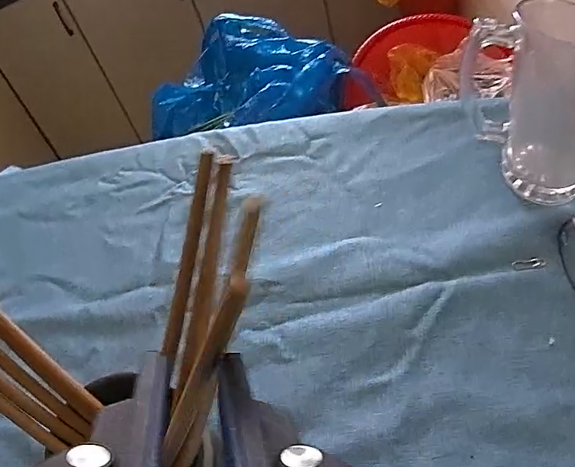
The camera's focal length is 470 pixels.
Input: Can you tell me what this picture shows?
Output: A gripper is over a table covered with a wrinkled blue cloth, with thin brown sticks, a clear plastic mug or jug with a handle, and a blue plastic bag and a red container beyond the table's edge.
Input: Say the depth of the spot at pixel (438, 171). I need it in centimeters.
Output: 39.9
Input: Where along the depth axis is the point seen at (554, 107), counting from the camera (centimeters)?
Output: 29.8
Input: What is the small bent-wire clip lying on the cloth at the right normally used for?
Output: It looks like a paper clip or safety pin, which is used to hold things such as paper or fabric together.
